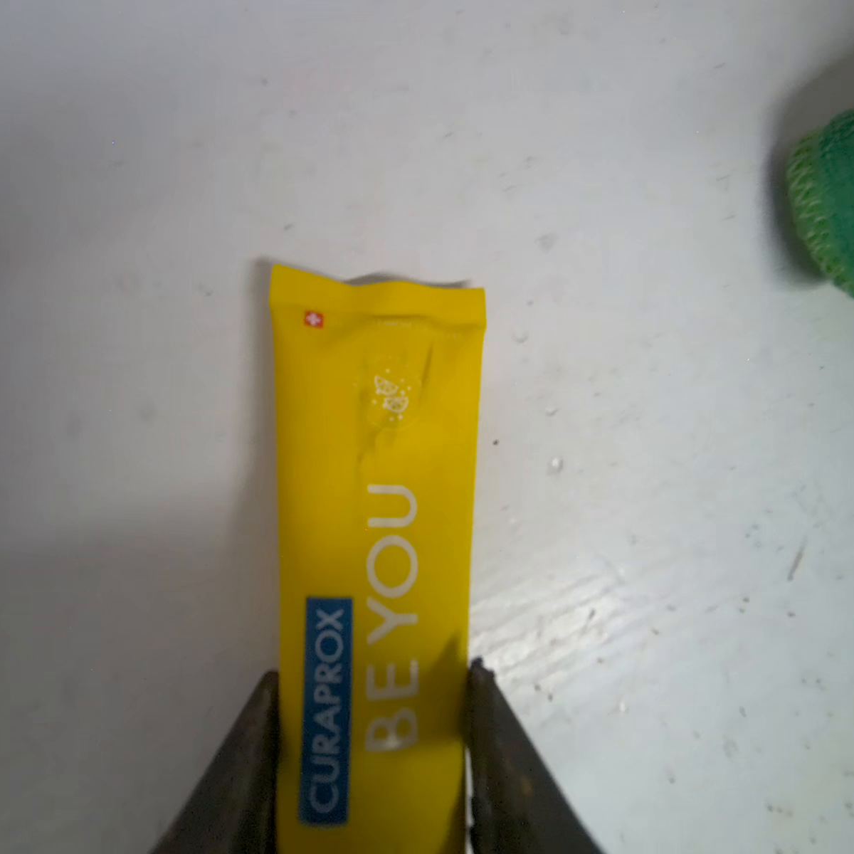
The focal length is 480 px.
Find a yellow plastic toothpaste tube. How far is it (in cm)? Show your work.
Pixel: (376, 348)
Edge pixels: (280, 560), (470, 560)
Size in pixels = 470 - 280 = 190 px
Physical size ≈ 3.5 cm
Distance = focal length × physical size / size in pixels = 480 × 3.5 / 190 = 8.8 cm
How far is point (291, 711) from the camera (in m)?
0.081
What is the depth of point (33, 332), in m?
0.090
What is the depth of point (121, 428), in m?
0.091
